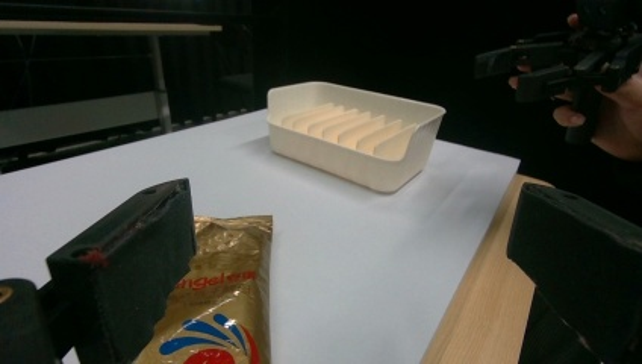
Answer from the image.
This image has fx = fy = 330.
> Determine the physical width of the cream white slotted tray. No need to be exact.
240 millimeters
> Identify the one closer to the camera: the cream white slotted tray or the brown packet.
the brown packet
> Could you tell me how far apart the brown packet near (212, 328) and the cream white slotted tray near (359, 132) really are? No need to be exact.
325 millimeters
